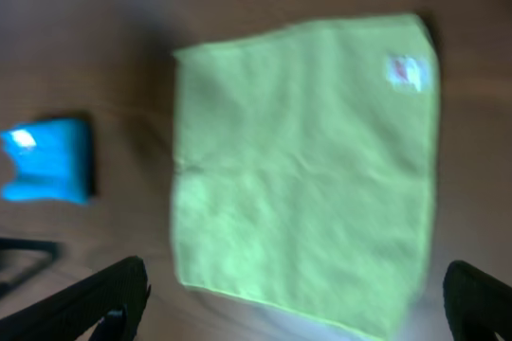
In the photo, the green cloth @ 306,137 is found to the right of the gripper.
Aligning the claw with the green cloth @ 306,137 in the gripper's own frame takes 0.013 m right and 0.031 m down.
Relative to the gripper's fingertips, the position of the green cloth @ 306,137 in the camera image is higher.
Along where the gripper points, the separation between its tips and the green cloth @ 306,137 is 0.231 m.
